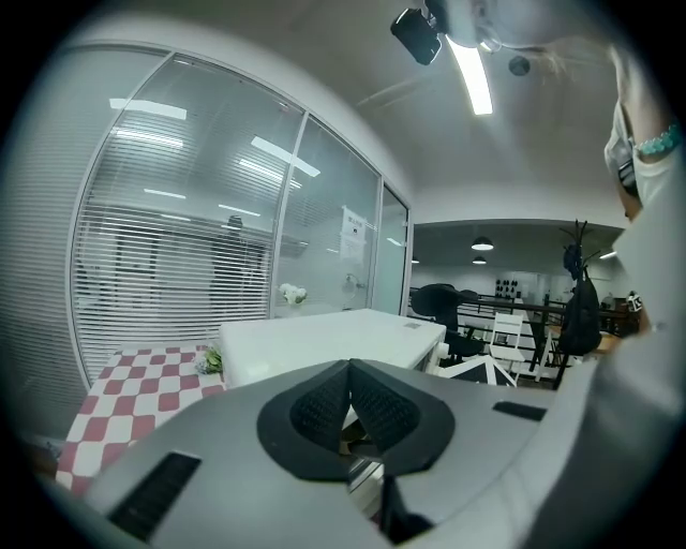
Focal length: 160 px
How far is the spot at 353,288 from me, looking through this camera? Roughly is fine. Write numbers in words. fifty-seven inches
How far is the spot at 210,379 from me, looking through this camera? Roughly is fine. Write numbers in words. fifteen inches
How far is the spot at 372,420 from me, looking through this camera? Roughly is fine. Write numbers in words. three inches
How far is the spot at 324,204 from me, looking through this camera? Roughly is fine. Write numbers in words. forty-five inches
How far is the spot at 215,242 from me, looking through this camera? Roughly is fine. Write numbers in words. twenty-six inches
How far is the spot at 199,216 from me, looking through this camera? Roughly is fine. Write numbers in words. twenty-three inches
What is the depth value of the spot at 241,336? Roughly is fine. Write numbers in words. eight inches
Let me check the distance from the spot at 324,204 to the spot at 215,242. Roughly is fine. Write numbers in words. thirty inches
